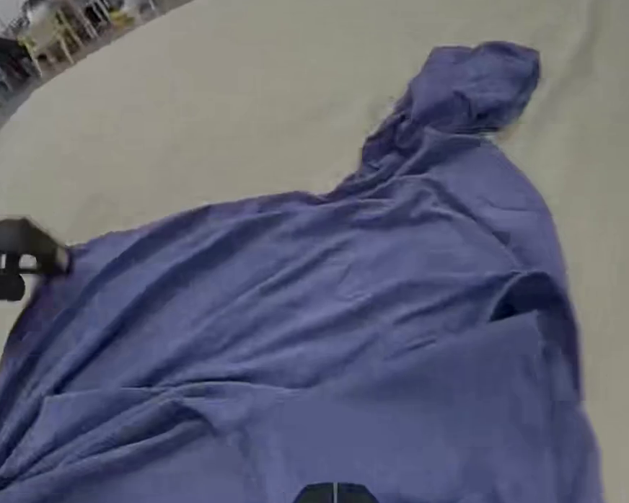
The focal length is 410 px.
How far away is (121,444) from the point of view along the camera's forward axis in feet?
0.820

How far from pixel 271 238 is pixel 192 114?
0.318 meters

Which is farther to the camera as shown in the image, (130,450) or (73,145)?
(73,145)

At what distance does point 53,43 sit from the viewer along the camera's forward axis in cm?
416.2

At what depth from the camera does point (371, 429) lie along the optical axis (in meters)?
0.210

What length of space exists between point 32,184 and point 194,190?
46.9 centimetres

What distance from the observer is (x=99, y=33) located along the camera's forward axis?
4.566m

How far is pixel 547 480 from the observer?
162 mm

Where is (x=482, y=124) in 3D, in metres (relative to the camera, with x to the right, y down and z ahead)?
(0.142, -0.112, 0.324)

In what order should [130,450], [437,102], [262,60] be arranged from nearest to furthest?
[130,450], [437,102], [262,60]

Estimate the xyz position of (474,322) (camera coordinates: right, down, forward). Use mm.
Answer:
(94, 40, 226)

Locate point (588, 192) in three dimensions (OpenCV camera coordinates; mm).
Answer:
(205, -51, 264)

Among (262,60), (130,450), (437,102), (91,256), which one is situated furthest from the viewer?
(262,60)

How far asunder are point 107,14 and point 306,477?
569.3cm

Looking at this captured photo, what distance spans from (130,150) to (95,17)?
5.685 m

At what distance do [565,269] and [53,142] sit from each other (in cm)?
92.0

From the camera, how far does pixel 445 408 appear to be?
0.204 metres

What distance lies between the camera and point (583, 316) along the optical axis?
0.699ft

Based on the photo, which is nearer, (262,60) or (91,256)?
(91,256)

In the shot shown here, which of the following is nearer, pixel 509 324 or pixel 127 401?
pixel 509 324

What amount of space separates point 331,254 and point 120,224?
278 millimetres

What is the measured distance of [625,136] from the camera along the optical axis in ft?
0.934

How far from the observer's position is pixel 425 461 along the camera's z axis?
0.190 meters
